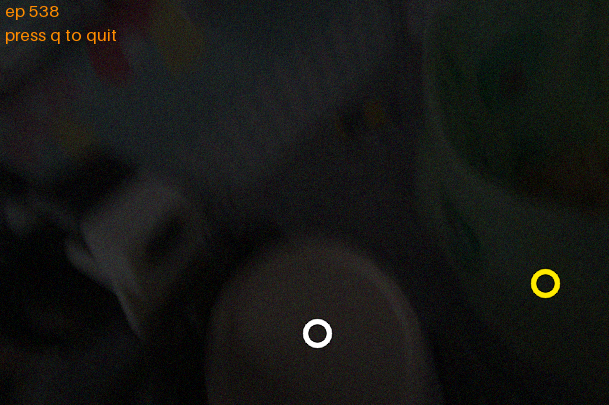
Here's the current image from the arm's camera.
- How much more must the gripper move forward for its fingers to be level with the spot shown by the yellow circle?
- 3.0 cm.
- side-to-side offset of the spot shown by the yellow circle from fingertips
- Right by 11.8 cm.
